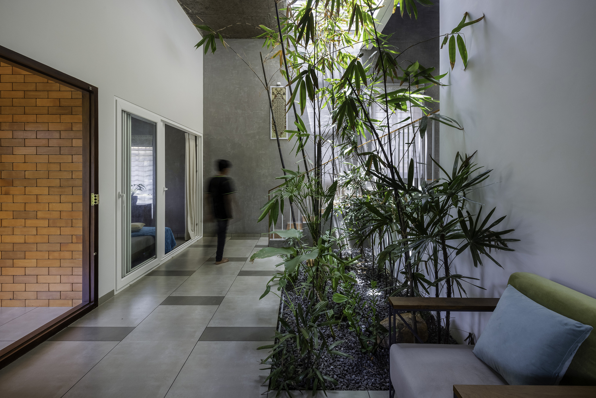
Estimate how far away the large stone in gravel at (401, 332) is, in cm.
214.8
